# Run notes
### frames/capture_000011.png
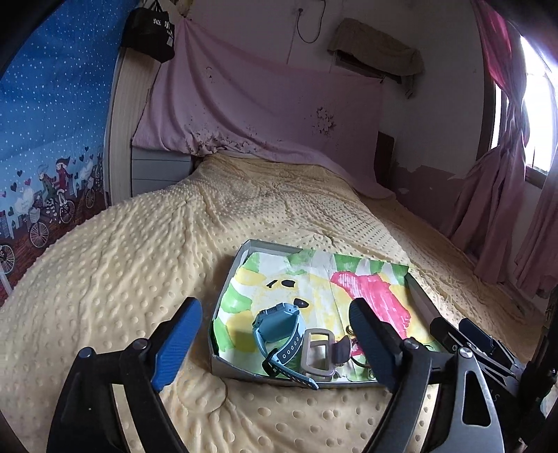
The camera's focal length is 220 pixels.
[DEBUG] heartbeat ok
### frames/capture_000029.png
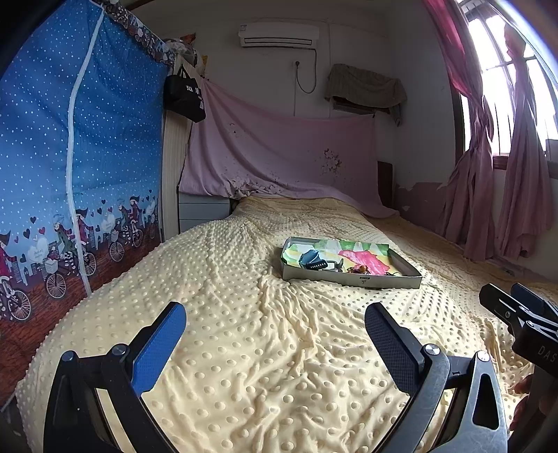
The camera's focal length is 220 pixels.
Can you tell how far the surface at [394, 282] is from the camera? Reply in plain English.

Somewhere near 43.0 cm.

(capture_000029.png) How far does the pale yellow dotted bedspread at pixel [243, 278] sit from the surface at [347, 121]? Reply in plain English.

About 193.1 cm.

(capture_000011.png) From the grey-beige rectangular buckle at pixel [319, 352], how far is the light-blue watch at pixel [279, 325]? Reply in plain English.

About 5.1 cm, straight-line.

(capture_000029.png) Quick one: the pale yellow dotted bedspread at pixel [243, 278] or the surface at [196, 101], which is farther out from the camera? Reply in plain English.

That would be the surface at [196, 101].

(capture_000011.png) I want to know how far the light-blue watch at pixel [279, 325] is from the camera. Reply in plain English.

About 21.0 cm from the camera.

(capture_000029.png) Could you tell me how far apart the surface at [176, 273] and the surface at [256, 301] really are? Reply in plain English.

It comes to 18.4 cm.

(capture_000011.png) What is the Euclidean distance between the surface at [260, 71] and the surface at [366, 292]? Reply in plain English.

I get 160.0 cm.

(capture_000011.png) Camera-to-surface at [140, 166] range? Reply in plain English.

Depth: 106.9 cm.

